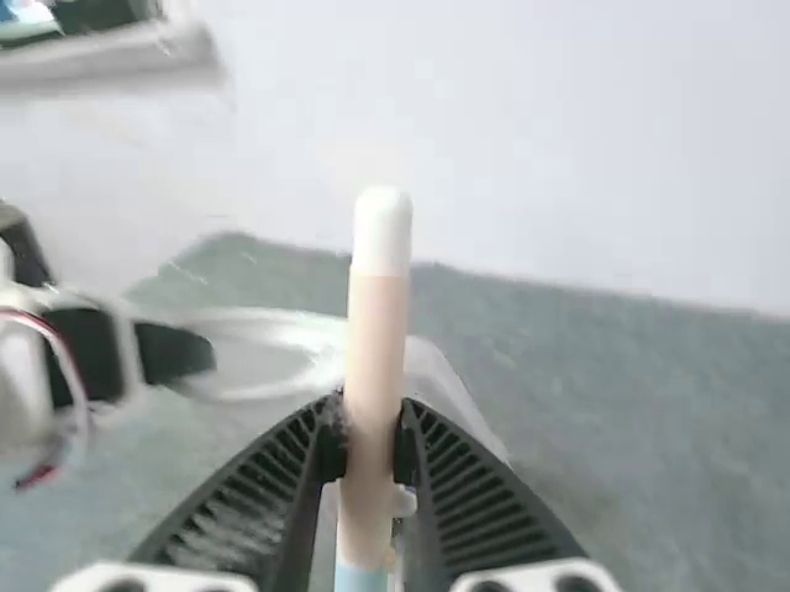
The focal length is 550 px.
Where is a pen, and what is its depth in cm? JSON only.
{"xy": [375, 321], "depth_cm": 12.0}
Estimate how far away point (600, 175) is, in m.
0.553
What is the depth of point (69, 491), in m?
0.454
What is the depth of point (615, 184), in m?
0.553
